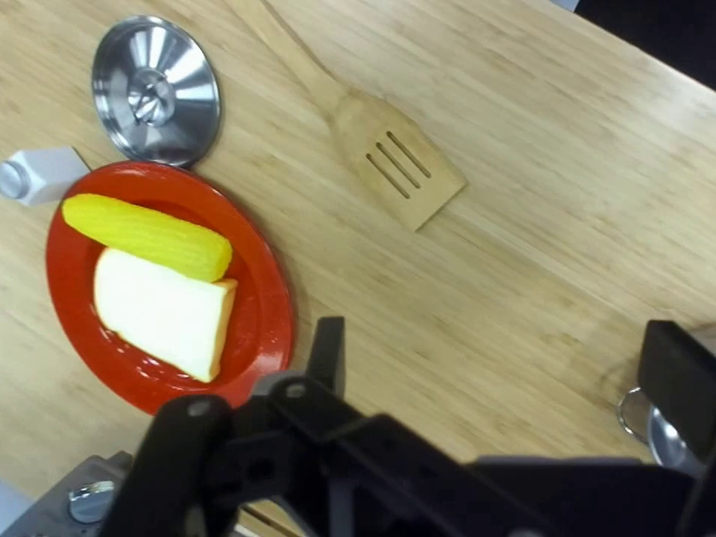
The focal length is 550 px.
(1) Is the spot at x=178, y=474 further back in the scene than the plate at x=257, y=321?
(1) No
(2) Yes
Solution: (1)
